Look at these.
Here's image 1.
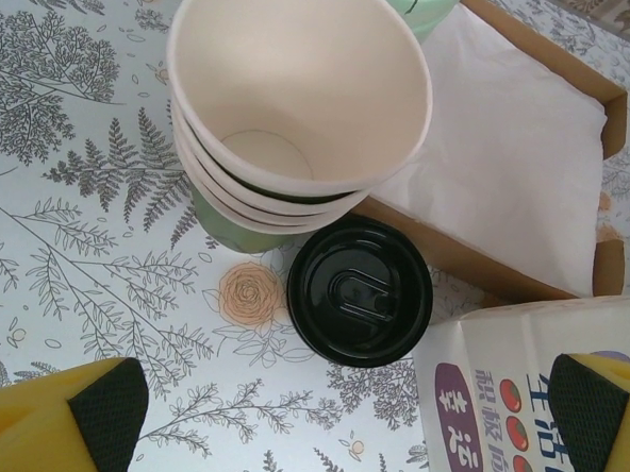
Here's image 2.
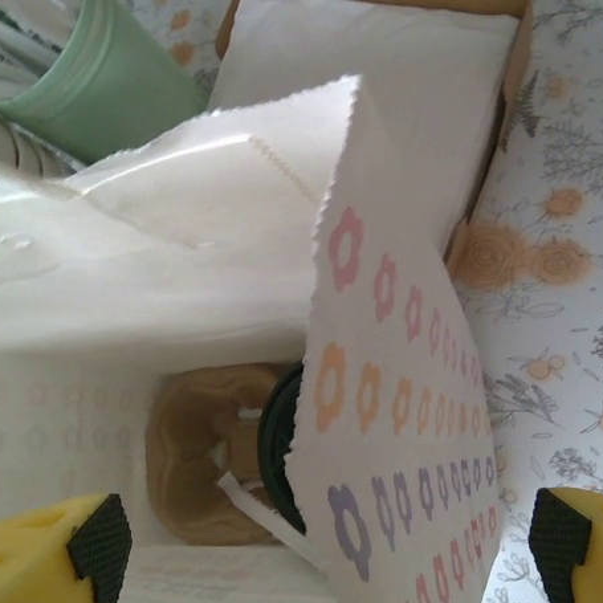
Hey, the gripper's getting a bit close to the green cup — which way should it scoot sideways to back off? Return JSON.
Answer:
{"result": "right"}
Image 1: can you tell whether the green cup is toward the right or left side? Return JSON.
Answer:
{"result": "right"}
